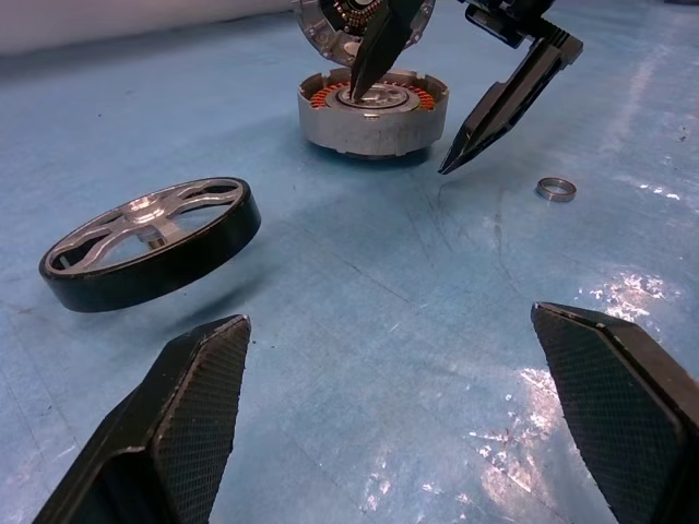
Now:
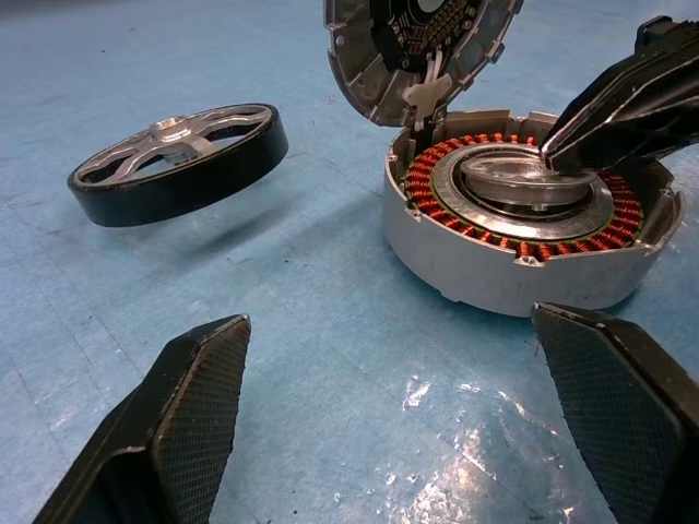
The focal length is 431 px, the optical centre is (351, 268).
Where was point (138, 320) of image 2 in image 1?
[98, 410]
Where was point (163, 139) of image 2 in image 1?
[135, 220]
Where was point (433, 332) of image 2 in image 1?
[397, 423]
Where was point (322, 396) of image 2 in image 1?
[277, 500]
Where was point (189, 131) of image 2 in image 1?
[162, 211]
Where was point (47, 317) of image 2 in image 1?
[7, 406]
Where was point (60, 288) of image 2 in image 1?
[25, 374]
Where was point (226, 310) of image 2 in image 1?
hidden
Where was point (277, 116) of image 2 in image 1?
[249, 193]
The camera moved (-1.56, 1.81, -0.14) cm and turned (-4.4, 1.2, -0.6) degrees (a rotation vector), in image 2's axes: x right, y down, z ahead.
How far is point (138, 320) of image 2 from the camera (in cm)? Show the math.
Same point in image 1: (98, 410)
Lens distortion: small
Without the rotation = (98, 410) rotated by (4.4, -1.2, 0.6) degrees = (90, 373)
Parallax in y = 373 − 320 = 53 px
Pixels from centre = 373 − 268 = 105 px
Depth = (focal length × move down − pixels from centre × move ahead) / parallax = (431 × 1.81 − 105 × (-0.14)) / 53 = (780.11 − (-14.7)) / 53 = 794.81 / 53 = 15.0 cm
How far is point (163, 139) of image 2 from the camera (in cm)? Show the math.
Same point in image 1: (135, 220)
Lens distortion: small
Without the rotation = (135, 220) rotated by (4.4, -1.2, 0.6) degrees = (122, 183)
Parallax in y = 183 − 139 = 44 px
Pixels from centre = 183 − 268 = -85 px
Depth = (focal length × move down − pixels from centre × move ahead) / parallax = (431 × 1.81 − (-85) × (-0.14)) / 44 = (780.11 − 11.9) / 44 = 768.21 / 44 = 17.5 cm
